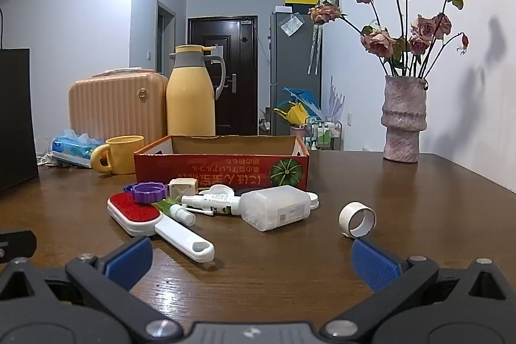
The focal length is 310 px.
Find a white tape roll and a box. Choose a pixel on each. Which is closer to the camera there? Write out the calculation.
White tape roll: at (349, 214), depth: about 37.7 cm
Box: at (260, 161), depth: about 54.3 cm
Compare the depths: 37.7 < 54.3
Answer: white tape roll
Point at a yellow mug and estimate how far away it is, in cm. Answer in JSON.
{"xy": [118, 150], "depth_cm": 65.6}
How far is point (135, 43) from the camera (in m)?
2.950
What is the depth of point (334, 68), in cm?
262.1
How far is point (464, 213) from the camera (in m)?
0.440
